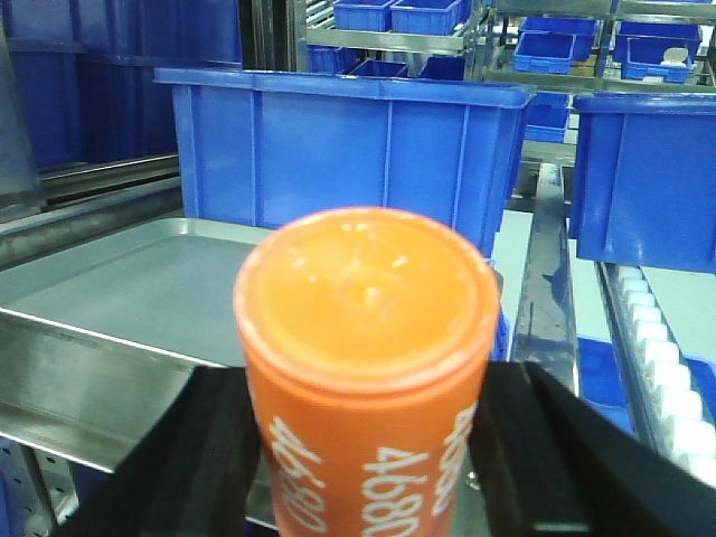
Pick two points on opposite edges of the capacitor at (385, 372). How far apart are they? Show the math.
Physical size ≈ 3.8 cm
Endpoints: (246, 372), (484, 372)
Size in the image = 484 - 246 = 238 px
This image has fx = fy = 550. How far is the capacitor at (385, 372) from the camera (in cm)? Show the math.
Distance from the camera = focal length * physical size / size in the image = 550 * 3.8 / 238 = 8.8 cm
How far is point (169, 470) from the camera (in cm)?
8.1
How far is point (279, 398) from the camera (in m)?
0.083
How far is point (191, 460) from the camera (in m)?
0.084
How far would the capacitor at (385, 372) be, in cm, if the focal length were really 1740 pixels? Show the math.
Distance from the camera = focal length * physical size / size in the image = 1740 * 3.8 / 238 = 27.8 cm
